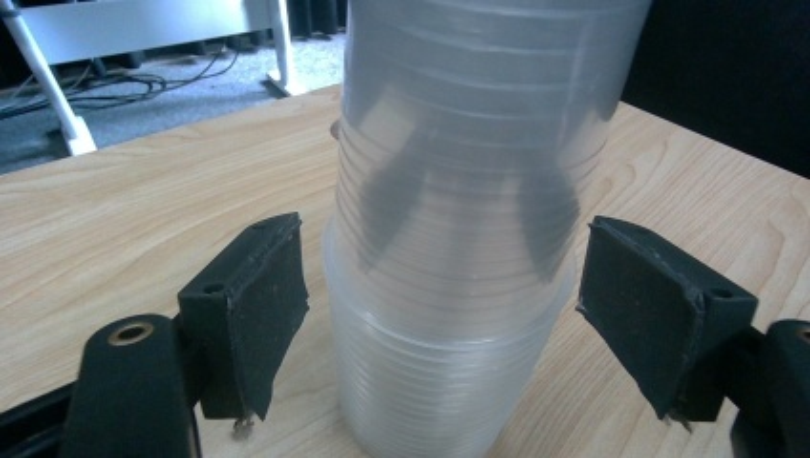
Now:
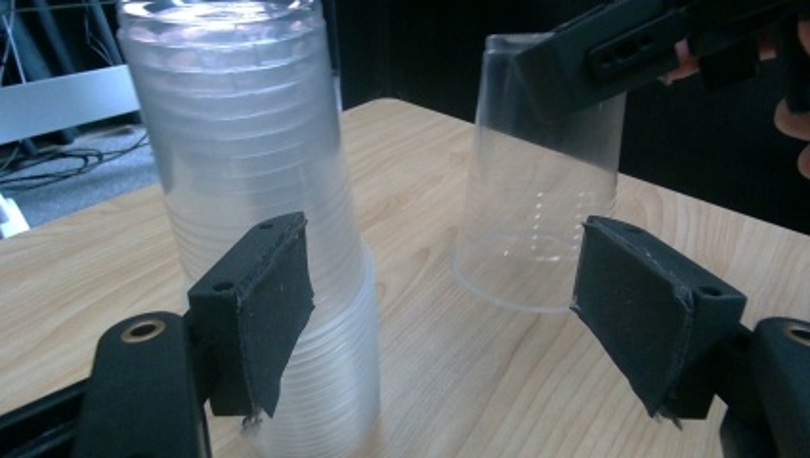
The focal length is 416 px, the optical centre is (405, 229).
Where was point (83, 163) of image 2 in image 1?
[147, 89]
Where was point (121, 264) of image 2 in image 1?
[202, 197]
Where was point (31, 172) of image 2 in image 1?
[99, 93]
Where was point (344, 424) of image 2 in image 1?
[484, 438]
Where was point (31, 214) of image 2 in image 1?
[97, 134]
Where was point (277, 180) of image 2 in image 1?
[558, 104]
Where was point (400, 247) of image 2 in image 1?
hidden
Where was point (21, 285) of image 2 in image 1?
[101, 206]
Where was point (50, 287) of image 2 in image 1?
[129, 212]
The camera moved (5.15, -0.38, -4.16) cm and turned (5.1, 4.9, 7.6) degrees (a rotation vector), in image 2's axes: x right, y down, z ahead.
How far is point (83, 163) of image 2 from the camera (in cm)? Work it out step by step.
Same point in image 1: (147, 89)
Lens distortion: small
Corrected for the turn = (147, 89) rotated by (-5.1, -4.9, -7.6) degrees = (87, 161)
Disparity in x = 87 - 83 = 4 px, too small to triangulate
Estimated depth: about 160.6 cm
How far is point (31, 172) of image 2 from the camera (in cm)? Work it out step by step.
Same point in image 1: (99, 93)
Lens distortion: small
Corrected for the turn = (99, 93) rotated by (-5.1, -4.9, -7.6) degrees = (34, 170)
Disparity in x = 34 - 31 = 3 px, too small to triangulate
Estimated depth: about 153.1 cm
